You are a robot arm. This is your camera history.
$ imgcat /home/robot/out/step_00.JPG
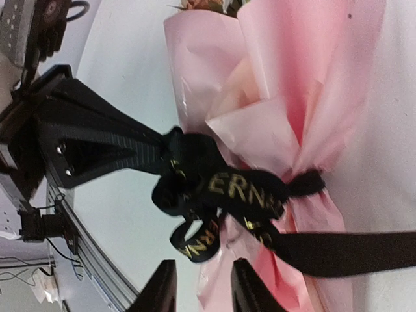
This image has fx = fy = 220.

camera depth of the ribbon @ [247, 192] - 10.8 cm
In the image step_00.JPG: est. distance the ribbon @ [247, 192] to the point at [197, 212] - 3.6 cm
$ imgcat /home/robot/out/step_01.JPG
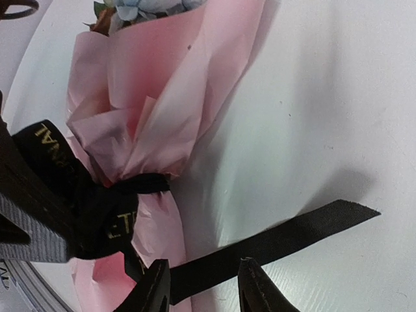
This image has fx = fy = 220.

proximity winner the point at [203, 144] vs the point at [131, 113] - the point at [131, 113]
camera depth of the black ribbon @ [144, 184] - 15.1 cm
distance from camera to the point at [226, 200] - 17.8 cm
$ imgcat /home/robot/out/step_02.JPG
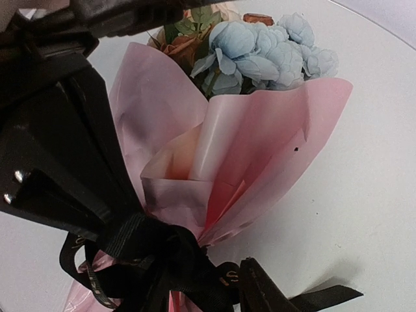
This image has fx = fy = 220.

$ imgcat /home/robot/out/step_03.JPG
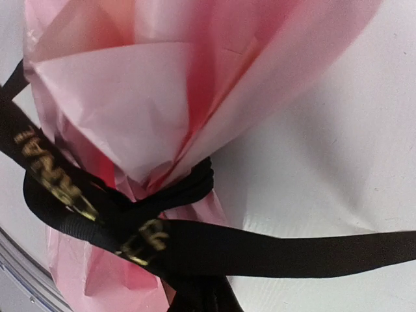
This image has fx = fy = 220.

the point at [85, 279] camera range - 10.3 cm
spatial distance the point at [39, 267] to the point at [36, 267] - 0.5 cm
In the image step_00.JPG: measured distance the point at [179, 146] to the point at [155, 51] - 24.5 cm
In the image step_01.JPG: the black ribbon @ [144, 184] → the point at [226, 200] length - 6.7 cm
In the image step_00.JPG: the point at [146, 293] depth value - 6.5 cm
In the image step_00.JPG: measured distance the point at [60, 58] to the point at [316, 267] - 74.8 cm
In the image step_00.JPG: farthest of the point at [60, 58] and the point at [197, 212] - the point at [60, 58]
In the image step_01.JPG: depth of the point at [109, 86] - 13.9 cm
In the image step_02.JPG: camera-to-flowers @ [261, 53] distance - 16.3 cm
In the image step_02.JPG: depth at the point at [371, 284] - 15.7 cm
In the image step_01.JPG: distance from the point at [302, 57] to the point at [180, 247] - 18.7 cm
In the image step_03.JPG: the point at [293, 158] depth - 12.4 cm
